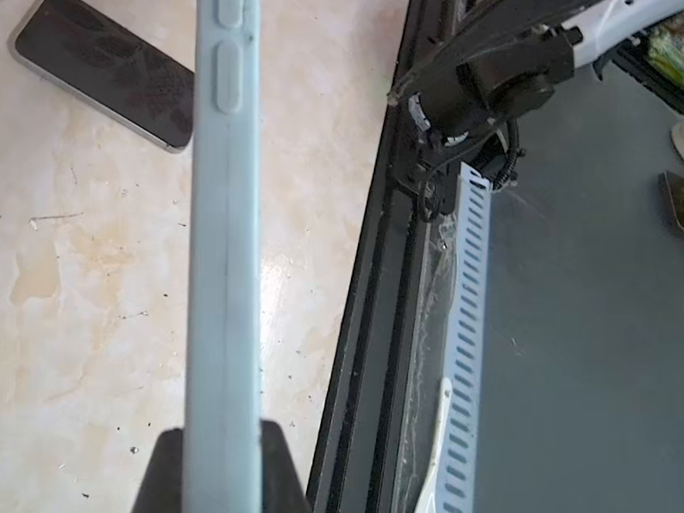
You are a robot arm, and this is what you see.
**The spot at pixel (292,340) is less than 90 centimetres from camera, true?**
yes

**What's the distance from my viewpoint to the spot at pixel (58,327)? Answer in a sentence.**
The camera is 30.6 centimetres from the spot at pixel (58,327).

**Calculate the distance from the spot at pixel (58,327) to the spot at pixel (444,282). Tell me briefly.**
Estimated: 32.6 centimetres.

